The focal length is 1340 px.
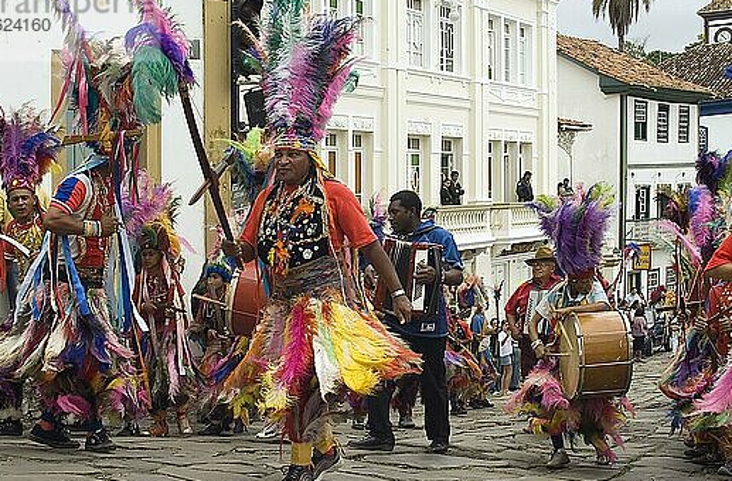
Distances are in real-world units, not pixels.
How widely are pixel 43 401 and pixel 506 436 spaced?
4223 mm

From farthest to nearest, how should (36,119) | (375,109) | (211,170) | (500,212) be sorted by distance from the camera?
(500,212)
(375,109)
(36,119)
(211,170)

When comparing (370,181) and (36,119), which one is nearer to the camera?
(36,119)

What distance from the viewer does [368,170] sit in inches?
1100

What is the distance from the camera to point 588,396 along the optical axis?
8.96m

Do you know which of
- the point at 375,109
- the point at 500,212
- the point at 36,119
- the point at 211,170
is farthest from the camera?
the point at 500,212

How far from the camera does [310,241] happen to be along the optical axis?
7310mm

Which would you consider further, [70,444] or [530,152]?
[530,152]

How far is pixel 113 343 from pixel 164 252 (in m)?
1.97

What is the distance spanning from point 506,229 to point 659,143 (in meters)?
16.4

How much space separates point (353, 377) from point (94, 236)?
237 cm

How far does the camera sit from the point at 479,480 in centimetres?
820

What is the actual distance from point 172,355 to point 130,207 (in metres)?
1.58

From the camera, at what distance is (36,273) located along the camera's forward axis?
8550mm

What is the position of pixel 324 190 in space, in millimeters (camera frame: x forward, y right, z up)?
(7383, -226, 276)

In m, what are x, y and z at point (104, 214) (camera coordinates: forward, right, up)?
(8.54, -1.66, 0.17)

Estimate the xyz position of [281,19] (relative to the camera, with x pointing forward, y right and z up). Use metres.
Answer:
(7.66, -0.48, 1.26)

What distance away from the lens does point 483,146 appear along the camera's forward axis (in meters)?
32.6

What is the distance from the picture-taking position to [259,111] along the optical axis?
1208cm

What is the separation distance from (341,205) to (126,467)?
2046 mm

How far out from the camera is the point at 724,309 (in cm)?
900

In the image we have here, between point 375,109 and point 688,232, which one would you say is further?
point 375,109

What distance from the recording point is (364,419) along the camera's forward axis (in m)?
11.9
